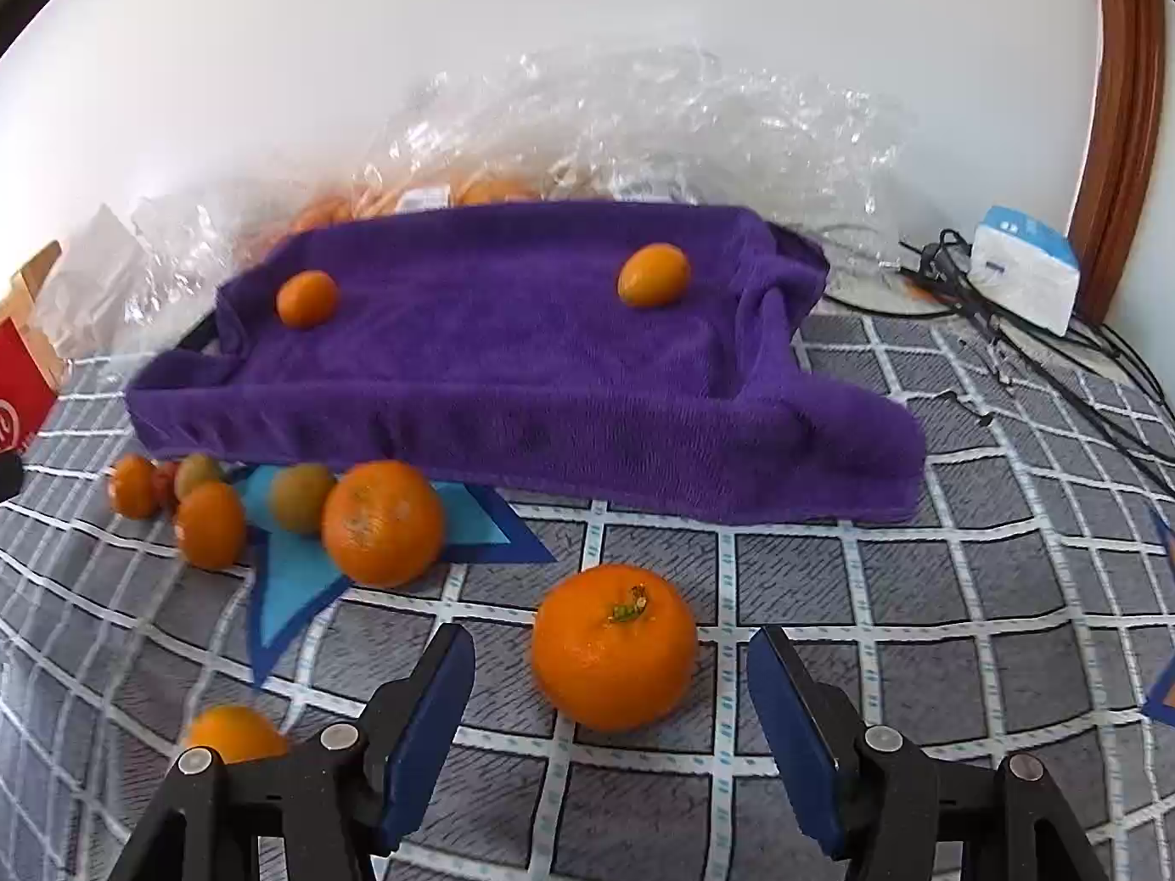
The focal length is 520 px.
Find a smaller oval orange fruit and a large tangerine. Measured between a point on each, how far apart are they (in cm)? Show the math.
Smaller oval orange fruit: pixel (652, 275), depth ≈ 23.9 cm
Large tangerine: pixel (615, 645), depth ≈ 11.2 cm
Gap in the image plane ≈ 14.3 cm
Depth gap = 23.9 - 11.2 = 12.7 cm
Distance = √(gap in the image plane² + depth gap²) = √(14.3² + 12.7²) = 19.1 cm
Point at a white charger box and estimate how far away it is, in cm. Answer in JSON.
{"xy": [1024, 266], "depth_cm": 25.5}
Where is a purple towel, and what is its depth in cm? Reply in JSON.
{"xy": [514, 365], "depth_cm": 22.4}
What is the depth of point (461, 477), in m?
0.182
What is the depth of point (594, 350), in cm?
22.9
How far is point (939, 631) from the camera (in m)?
0.136
